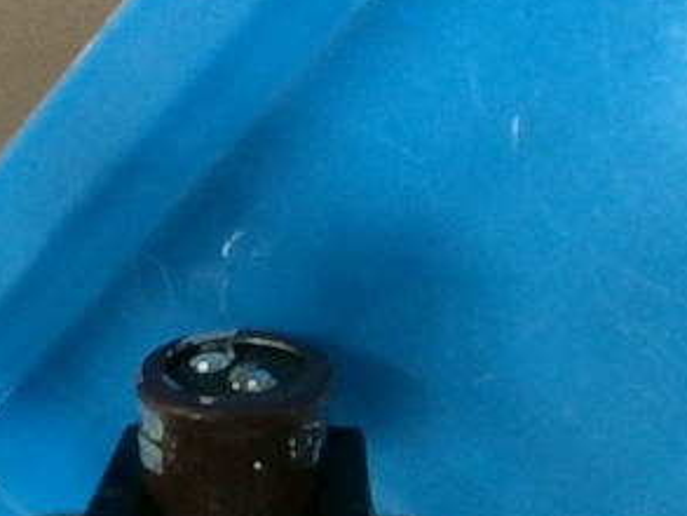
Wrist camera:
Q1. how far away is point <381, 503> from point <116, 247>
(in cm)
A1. approx. 6.7 centimetres

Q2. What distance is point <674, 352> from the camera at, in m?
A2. approx. 0.154 metres

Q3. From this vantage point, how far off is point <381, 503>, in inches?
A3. approx. 6.7 inches

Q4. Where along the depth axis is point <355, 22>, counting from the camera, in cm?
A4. approx. 13.8 centimetres

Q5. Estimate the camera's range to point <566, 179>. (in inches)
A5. approx. 5.7 inches

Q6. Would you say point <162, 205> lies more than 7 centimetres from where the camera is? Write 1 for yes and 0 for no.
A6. 1

